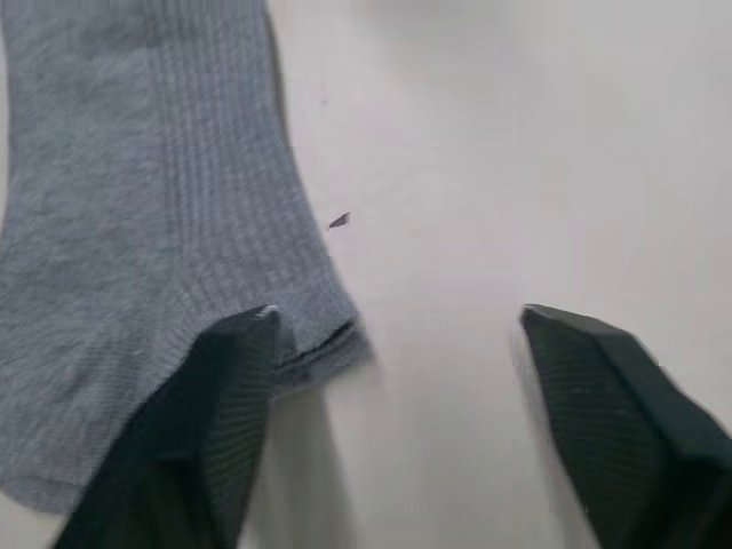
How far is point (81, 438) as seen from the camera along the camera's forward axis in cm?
10.2

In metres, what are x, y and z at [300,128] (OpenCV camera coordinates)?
(-0.021, -0.047, 0.145)

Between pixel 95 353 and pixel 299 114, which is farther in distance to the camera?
pixel 299 114

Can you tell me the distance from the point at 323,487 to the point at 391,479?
0.02 m

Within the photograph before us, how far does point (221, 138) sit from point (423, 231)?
0.223 ft

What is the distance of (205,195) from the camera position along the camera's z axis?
5.09 inches

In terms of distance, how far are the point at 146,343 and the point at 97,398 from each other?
0.02 m

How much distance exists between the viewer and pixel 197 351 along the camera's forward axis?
0.07m

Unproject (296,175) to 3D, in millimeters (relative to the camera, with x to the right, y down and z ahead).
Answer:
(-20, -28, 131)

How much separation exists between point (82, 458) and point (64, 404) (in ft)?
0.04

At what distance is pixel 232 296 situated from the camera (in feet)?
0.37

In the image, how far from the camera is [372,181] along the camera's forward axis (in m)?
0.14

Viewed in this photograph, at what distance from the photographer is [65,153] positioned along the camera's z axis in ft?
0.44

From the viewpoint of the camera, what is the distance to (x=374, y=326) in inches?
4.84

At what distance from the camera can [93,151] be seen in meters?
0.13

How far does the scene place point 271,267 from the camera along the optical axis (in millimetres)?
117

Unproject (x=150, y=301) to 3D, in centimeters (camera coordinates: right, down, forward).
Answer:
(-5.6, 0.8, 11.5)

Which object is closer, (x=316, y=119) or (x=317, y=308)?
(x=317, y=308)

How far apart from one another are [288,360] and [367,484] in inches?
1.46

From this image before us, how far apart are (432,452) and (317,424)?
3.0 cm

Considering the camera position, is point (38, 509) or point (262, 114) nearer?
point (38, 509)
